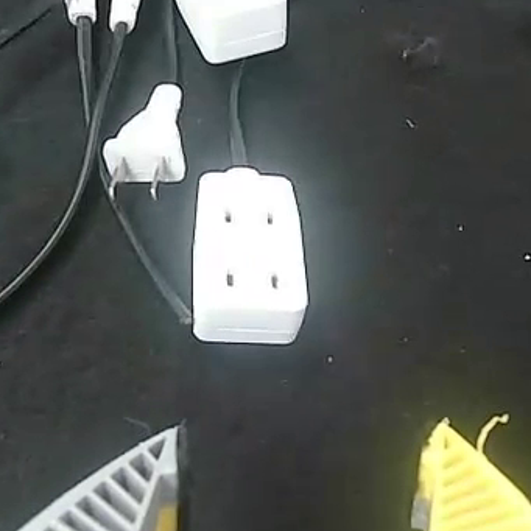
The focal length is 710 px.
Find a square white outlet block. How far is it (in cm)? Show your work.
Position in the image: (229, 16)
Opposite edges: (184, 23), (287, 23)
Span in pixels = 287 - 184 = 103 px
True span ≈ 3.6 cm
Depth = focal length · true span / span in pixels = 710 · 3.6 / 103 = 24.8 cm
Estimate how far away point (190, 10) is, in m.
0.249
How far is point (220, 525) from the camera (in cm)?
17.9
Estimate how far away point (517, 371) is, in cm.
21.1
